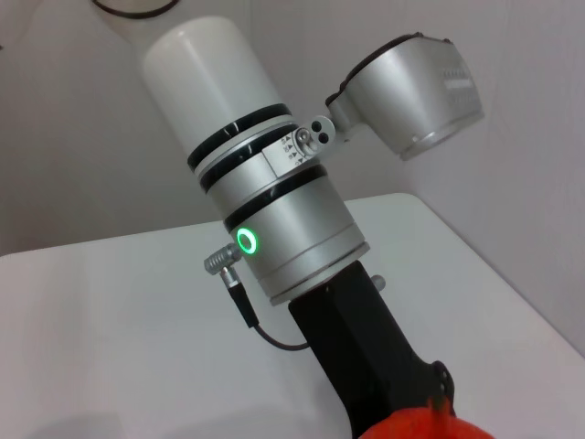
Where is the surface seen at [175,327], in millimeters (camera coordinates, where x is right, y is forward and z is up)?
(-133, 597, -115)

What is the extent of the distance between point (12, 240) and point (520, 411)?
155.6 centimetres

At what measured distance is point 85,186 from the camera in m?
1.557

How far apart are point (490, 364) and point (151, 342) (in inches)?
13.64

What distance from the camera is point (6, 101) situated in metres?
1.388

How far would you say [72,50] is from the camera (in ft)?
4.362

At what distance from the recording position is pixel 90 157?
150.6 centimetres

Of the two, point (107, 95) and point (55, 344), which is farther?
point (107, 95)

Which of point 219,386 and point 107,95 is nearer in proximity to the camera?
point 219,386

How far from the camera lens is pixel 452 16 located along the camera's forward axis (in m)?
0.658

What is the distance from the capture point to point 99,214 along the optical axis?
1617 mm

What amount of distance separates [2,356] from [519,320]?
0.544 meters

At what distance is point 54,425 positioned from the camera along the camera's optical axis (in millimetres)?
491

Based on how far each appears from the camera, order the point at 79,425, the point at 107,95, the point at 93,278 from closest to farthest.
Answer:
1. the point at 79,425
2. the point at 93,278
3. the point at 107,95

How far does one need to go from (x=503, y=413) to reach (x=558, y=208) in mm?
211

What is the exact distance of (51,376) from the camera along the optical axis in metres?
0.539

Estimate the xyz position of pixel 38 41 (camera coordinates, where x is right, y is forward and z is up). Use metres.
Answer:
(-0.606, 1.304, 0.418)
